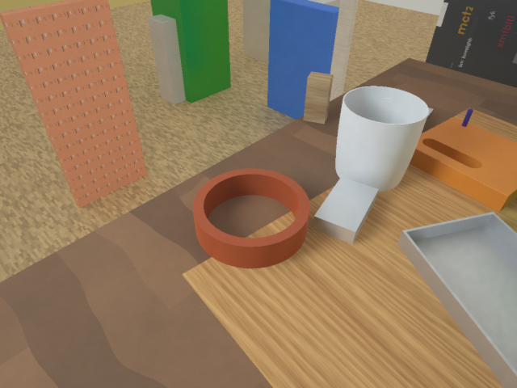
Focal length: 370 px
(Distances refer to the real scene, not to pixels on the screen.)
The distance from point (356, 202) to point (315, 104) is 161 mm.
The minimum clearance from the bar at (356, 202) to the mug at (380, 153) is 7 mm.
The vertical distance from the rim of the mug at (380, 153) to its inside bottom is 71 mm.
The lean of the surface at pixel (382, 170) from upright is 4°.
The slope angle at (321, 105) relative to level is 89°.
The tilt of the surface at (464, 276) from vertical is 90°.
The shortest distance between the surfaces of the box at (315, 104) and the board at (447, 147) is 97 mm.
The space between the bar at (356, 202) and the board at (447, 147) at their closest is 75 mm.
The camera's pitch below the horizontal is 40°.
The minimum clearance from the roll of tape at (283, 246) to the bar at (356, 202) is 4 mm.
